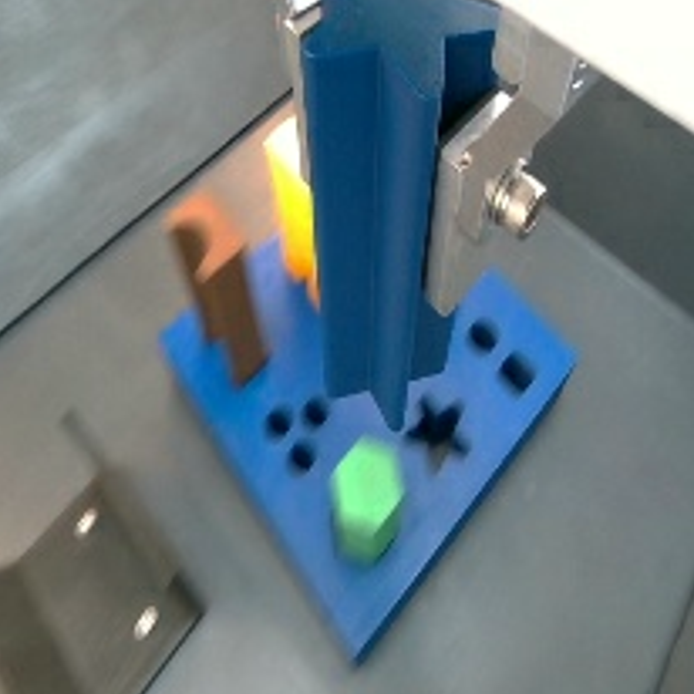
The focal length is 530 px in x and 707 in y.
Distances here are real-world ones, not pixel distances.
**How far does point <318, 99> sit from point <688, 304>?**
46.7 centimetres.

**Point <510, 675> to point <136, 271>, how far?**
40.3 centimetres.

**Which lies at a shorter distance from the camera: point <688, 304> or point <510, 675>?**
Point <510, 675>.

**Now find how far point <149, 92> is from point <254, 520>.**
33.4 centimetres.

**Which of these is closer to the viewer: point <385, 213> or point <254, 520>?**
Point <385, 213>.

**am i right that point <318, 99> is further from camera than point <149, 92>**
No.

